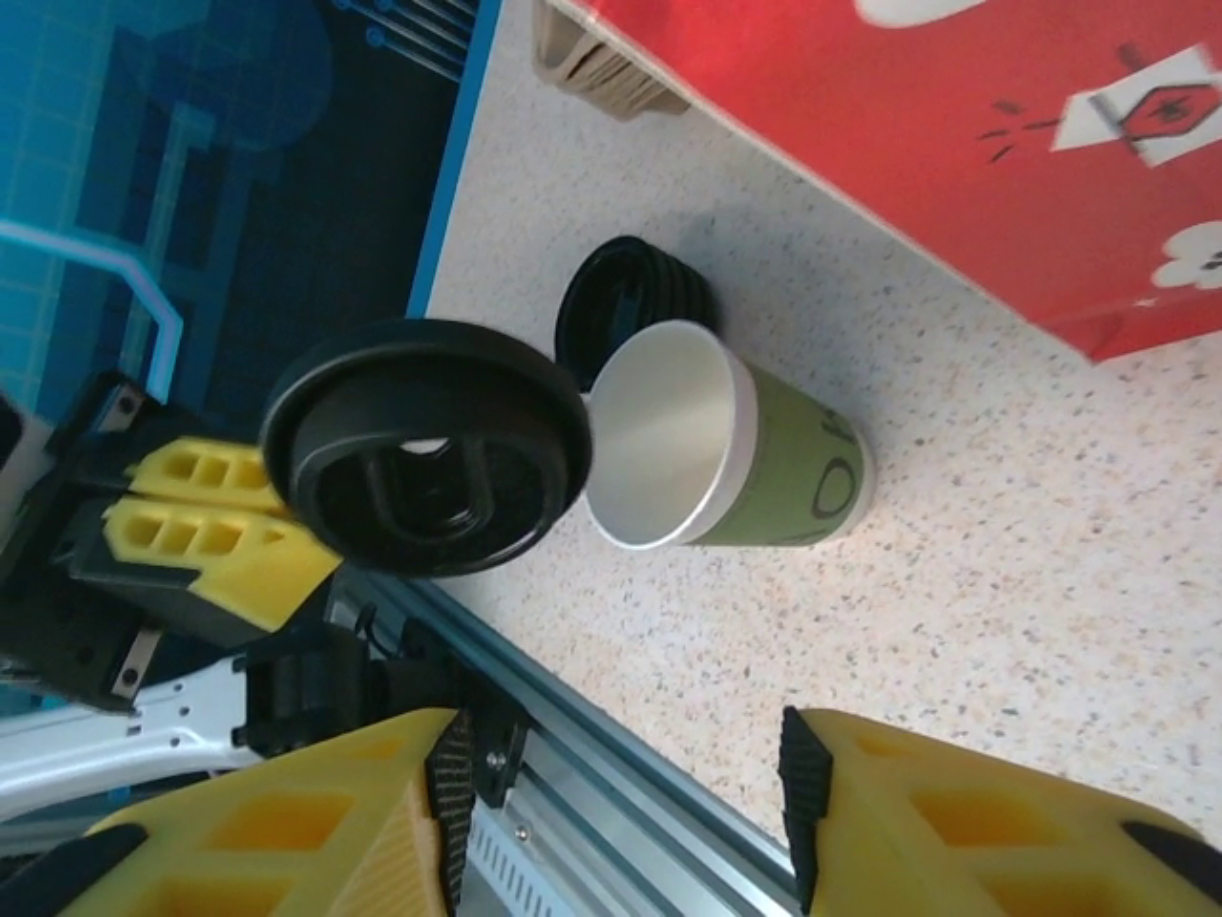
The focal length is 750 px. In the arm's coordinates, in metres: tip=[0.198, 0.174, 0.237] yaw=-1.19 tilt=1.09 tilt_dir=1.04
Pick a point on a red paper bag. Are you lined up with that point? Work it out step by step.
Red paper bag: pixel (1028, 138)
Spot straight below the gripper: (1179, 715)
Error right in the picture ≈ 0.034 m (measured in the arm's xy plane; from this camera angle, the point appears left of the landing spot)
Error up in the picture ≈ 0.118 m
Picture right, in the arm's axes = (cos(yaw), sin(yaw)) = (cos(-1.19), sin(-1.19)) = (0.372, -0.928)
Picture up, in the arm's axes = (-sin(yaw), cos(yaw)) = (0.928, 0.372)
Move = error right * picture right + error up * picture up = 0.034 * (0.372, -0.928) + 0.118 * (0.928, 0.372) = (0.122, 0.012) m
Goal = tip + move = (0.198, 0.174) + (0.122, 0.012) = (0.320, 0.186) m
Distance to move = sqrt(0.122^2 + 0.012^2) = 0.123 m
Lined up (within 0.02 m)? 0.123 >= 0.02, so no
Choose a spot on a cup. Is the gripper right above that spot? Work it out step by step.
Cup: pixel (676, 488)
Spot straight below the gripper: (1179, 715)
Error right in the picture ≈ -0.148 m
Error up in the picture ≈ 0.096 m
Picture right, in the arm's axes = (cos(yaw), sin(yaw)) = (cos(-1.19), sin(-1.19)) = (0.372, -0.928)
Picture up, in the arm's axes = (-sin(yaw), cos(yaw)) = (0.928, 0.372)
Move = error right * picture right + error up * picture up = -0.148 * (0.372, -0.928) + 0.096 * (0.928, 0.372) = (0.034, 0.173) m
Goal = tip + move = (0.198, 0.174) + (0.034, 0.173) = (0.232, 0.347) m
Distance to move = sqrt(0.034^2 + 0.173^2) = 0.176 m
Lined up (within 0.02 m)? 0.176 >= 0.02, so no
